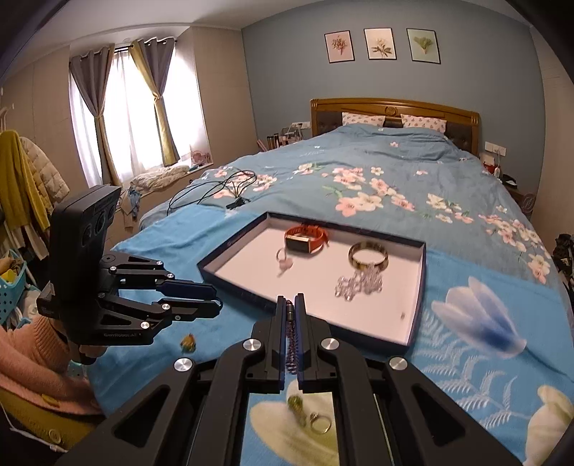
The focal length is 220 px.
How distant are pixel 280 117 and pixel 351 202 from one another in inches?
96.38

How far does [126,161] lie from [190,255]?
238.7cm

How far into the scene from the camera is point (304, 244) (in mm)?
342

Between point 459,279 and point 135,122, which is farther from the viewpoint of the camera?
point 135,122

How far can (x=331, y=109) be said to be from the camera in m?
1.997

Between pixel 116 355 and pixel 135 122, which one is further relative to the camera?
pixel 135 122

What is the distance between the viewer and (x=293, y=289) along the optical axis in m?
0.291

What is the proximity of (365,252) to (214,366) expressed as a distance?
0.306 meters

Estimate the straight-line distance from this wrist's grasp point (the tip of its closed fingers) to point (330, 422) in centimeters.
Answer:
12.3

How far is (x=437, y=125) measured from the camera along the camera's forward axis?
4.462ft

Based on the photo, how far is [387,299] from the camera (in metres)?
0.254

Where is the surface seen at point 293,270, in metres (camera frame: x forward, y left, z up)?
(0.324, -0.008, -0.032)

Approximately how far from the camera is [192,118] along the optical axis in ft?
7.130

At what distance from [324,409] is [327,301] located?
0.135m

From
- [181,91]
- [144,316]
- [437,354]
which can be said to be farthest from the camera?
[181,91]

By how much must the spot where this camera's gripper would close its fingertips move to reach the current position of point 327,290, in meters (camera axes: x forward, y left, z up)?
(0.154, -0.051, -0.018)

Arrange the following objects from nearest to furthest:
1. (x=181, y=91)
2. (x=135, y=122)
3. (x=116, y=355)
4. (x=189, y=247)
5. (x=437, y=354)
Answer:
(x=437, y=354) → (x=116, y=355) → (x=189, y=247) → (x=135, y=122) → (x=181, y=91)

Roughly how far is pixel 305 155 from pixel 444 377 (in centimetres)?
120.5

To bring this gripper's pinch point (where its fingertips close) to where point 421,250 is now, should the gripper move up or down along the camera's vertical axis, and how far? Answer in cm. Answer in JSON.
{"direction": "up", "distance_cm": 3.4}

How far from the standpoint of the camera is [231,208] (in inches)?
30.09

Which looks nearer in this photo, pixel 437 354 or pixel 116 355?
pixel 437 354

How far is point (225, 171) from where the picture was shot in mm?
1198

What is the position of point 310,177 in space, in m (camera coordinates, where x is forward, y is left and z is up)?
(0.752, -0.078, 0.249)

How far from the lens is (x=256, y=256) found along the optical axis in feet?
1.194

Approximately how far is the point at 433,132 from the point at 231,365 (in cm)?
205.6

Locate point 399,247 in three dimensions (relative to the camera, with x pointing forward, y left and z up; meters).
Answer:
(0.313, -0.174, 0.002)

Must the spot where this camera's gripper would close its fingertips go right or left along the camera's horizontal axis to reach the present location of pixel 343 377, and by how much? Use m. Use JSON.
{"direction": "right", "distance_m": 0.017}
